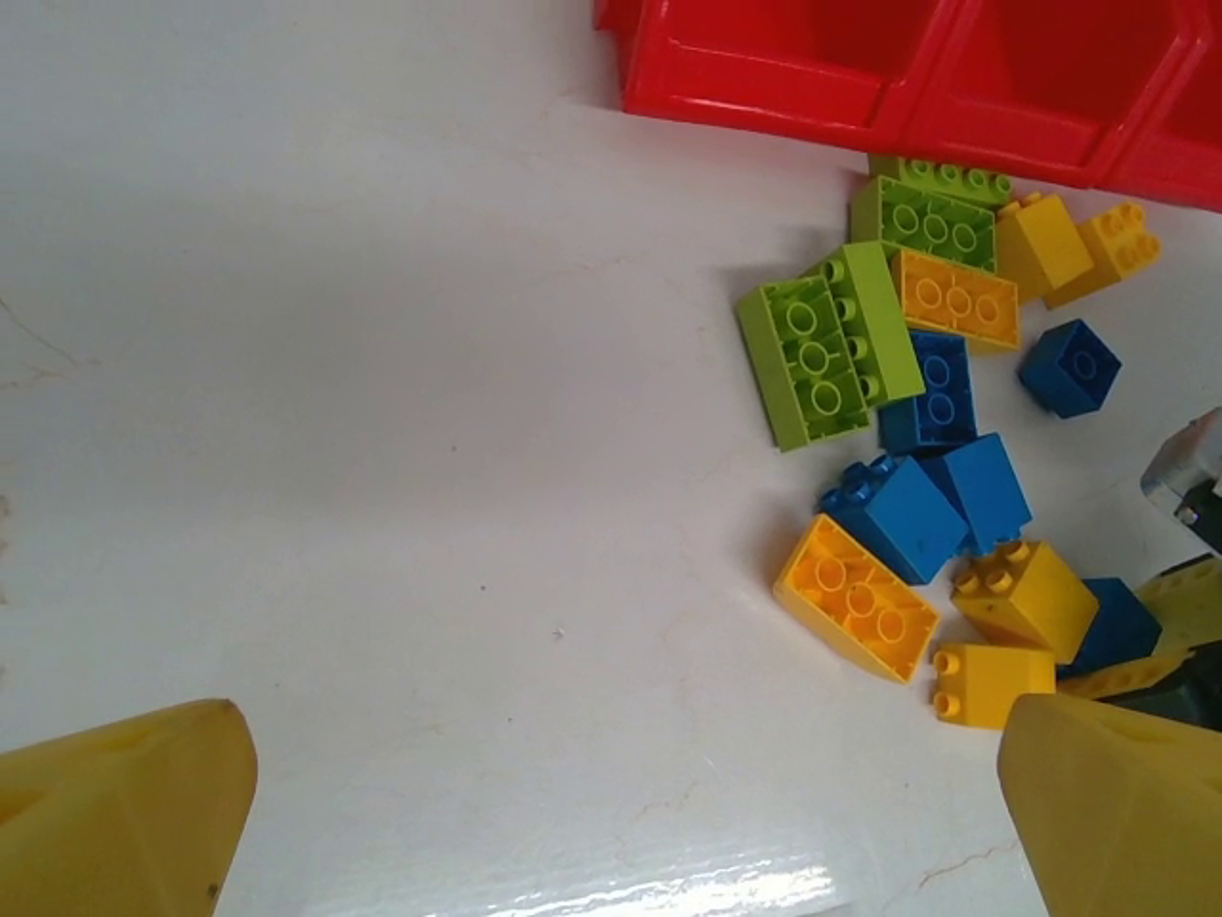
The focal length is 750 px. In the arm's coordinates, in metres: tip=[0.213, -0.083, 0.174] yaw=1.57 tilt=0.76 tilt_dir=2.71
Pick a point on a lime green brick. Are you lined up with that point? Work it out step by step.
Lime green brick: pixel (812, 358)
Going straight down, the gripper lands at: (440, 674)
Error right in the image: about 0.136 m
Error up in the image: about 0.115 m
Image right, in the arm's axes = (cos(yaw), sin(yaw)) = (cos(1.57), sin(1.57)) = (0.001, 1.000)
Image up, in the arm's axes = (-sin(yaw), cos(yaw)) = (-1.000, 0.001)
Move = error right * image right + error up * image up = 0.136 * (0.001, 1.000) + 0.115 * (-1.000, 0.001) = (-0.115, 0.136) m
Goal = tip + move = (0.213, -0.083) + (-0.115, 0.136) = (0.098, 0.053) m
Distance to move = sqrt((-0.115)^2 + 0.136^2) = 0.178 m
Lined up (within 0.02 m)? 0.178 >= 0.02, so no
